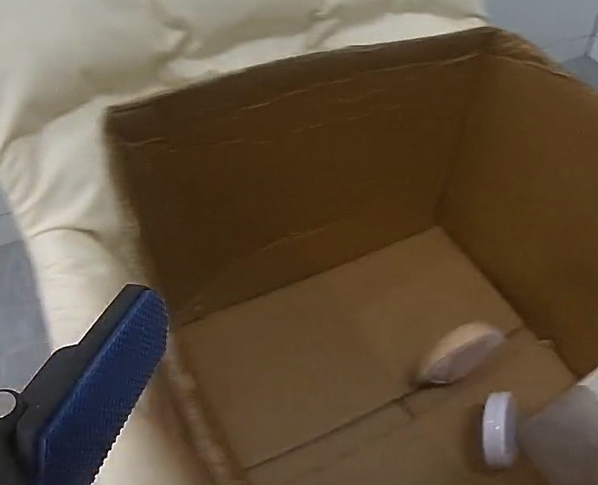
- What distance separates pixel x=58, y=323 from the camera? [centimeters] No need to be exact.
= 31
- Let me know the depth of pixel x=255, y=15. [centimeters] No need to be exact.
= 44
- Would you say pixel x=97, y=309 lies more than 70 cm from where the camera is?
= no
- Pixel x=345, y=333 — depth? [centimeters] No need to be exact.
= 42
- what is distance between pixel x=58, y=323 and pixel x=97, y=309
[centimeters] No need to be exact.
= 3
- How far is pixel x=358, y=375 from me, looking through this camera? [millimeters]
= 401
